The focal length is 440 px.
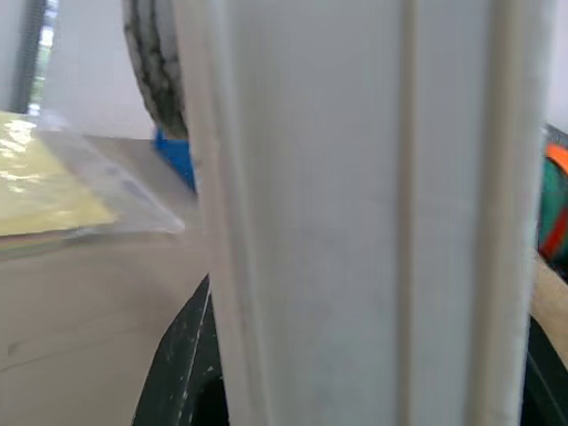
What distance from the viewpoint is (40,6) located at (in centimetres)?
74.3

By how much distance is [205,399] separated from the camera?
0.061 m

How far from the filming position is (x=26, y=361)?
0.992 ft

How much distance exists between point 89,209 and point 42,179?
74mm

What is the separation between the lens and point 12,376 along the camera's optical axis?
11.38 inches

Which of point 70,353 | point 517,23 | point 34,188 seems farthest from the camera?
point 34,188

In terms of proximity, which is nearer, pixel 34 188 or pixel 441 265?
pixel 441 265

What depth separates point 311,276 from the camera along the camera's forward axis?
2.20 inches

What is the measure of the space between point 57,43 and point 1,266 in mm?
559

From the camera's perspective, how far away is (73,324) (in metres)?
0.345

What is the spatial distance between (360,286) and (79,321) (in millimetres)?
352

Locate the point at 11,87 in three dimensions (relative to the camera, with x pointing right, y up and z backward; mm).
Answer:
(-478, 220, -765)

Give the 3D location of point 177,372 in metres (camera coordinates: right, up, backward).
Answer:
(-0.015, -0.023, -0.063)

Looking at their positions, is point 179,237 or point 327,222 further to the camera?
point 179,237

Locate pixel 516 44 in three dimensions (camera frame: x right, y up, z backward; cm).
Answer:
(2.8, 2.0, -5.1)

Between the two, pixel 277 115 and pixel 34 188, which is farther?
pixel 34 188

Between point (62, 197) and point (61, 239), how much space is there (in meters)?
0.083

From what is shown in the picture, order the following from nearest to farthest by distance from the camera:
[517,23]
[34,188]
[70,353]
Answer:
[517,23], [70,353], [34,188]

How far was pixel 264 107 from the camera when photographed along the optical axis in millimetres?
54

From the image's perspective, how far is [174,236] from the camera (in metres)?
0.517

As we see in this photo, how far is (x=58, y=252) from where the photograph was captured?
415 millimetres

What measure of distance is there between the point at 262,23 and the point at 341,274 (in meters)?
0.032
